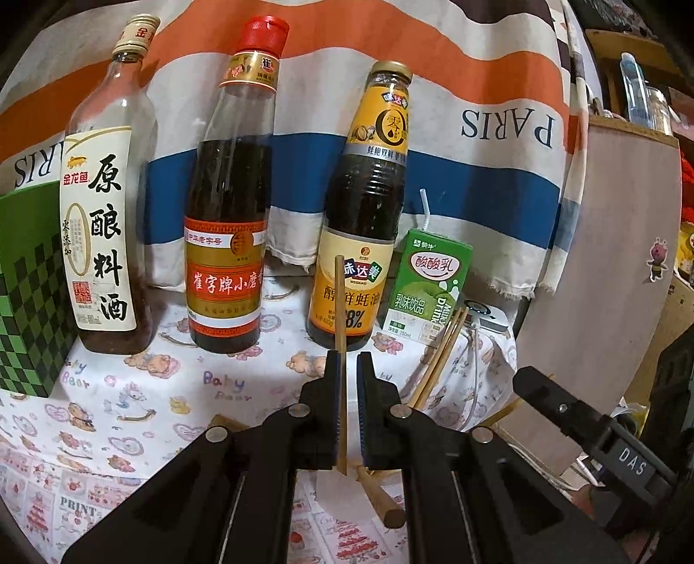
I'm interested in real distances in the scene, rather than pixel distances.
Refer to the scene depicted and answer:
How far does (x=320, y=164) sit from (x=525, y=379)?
206 millimetres

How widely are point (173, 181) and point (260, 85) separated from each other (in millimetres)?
90

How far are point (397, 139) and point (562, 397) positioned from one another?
0.651ft

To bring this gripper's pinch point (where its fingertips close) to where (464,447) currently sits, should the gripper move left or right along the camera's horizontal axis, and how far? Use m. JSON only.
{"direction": "right", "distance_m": 0.035}

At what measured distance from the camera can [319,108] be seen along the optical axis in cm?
16.8

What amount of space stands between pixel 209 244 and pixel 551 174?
290mm

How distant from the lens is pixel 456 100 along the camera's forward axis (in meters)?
0.215

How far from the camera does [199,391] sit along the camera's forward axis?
15.9cm

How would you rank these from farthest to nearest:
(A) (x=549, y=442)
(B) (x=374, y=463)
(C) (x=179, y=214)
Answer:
(A) (x=549, y=442)
(C) (x=179, y=214)
(B) (x=374, y=463)

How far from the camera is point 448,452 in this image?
0.061 meters

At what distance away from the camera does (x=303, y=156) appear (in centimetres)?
18.6

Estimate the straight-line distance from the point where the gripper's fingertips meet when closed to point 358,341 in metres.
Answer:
0.098

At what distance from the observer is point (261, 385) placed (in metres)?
0.181

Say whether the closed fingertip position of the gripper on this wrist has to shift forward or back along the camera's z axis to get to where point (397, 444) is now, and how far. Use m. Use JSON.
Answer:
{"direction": "back", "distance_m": 0.062}

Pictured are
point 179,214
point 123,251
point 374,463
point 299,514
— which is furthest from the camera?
point 299,514

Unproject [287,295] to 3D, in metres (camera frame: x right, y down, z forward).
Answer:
(-0.063, 0.006, 0.284)

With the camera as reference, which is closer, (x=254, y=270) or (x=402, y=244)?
(x=254, y=270)

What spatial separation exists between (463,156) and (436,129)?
0.048 m

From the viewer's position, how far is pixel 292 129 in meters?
0.183

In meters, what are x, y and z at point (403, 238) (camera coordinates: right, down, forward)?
(0.059, -0.052, 0.263)

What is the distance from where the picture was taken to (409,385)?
0.256 metres

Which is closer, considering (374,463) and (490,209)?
(374,463)

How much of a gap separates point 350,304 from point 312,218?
7.5cm

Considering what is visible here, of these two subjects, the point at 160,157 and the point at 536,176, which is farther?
the point at 536,176

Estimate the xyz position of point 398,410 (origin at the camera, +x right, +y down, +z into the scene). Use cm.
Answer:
(1.7, 3.8, 7.8)

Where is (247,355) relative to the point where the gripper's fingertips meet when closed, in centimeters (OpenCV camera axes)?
(-7.7, 1.7, 6.3)

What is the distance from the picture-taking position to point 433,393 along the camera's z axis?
0.300 meters
